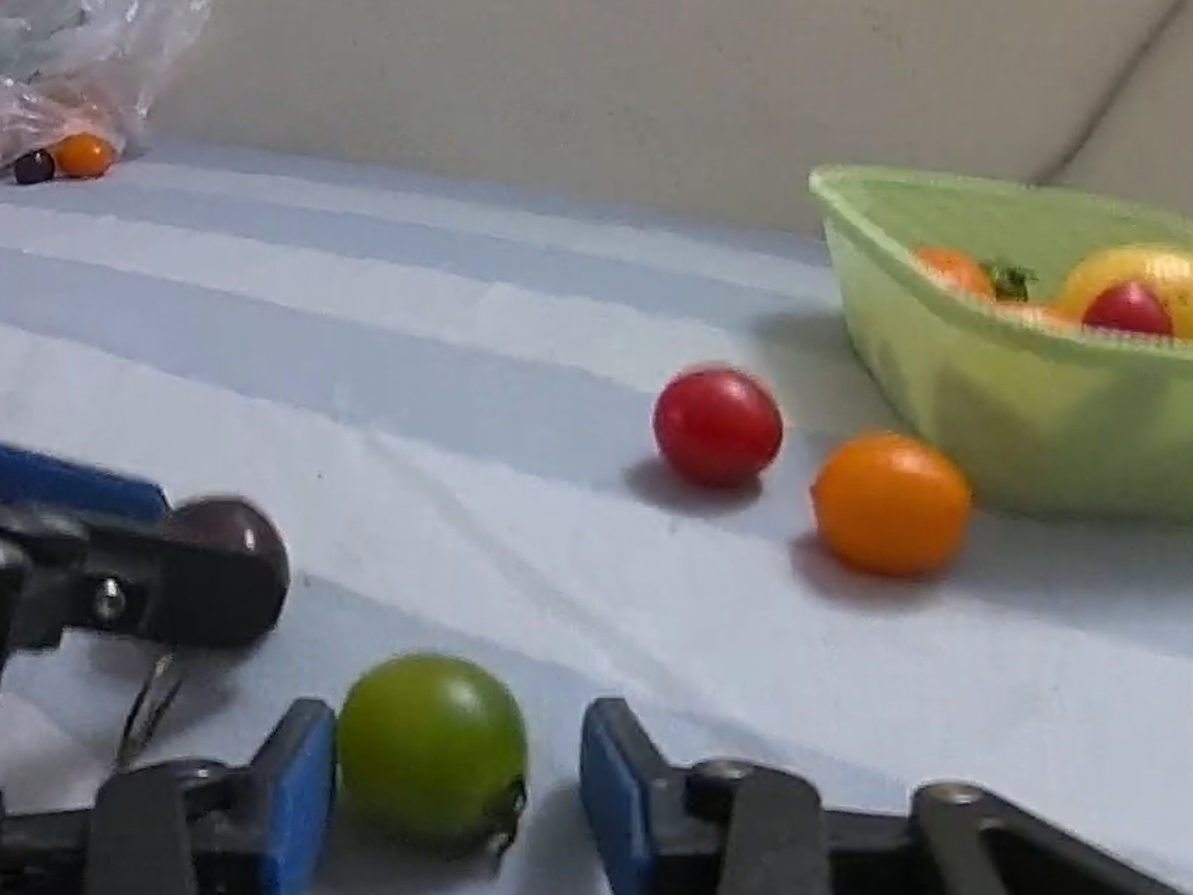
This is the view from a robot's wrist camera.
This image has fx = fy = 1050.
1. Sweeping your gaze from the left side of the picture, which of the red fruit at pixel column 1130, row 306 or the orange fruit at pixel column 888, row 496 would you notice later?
the red fruit
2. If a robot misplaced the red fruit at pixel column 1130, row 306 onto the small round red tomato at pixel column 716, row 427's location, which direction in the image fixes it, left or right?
right
